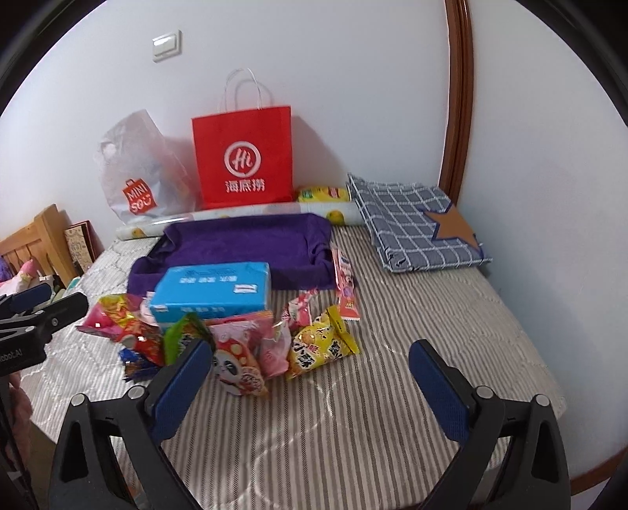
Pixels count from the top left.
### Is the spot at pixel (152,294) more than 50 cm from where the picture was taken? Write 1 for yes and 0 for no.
0

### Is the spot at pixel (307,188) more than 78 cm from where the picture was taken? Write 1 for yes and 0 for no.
0

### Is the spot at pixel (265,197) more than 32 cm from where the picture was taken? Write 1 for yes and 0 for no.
1

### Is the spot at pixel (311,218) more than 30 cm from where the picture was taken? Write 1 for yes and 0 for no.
1

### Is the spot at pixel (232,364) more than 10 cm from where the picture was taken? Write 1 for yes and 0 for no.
1

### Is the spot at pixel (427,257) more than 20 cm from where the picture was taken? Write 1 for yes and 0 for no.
1

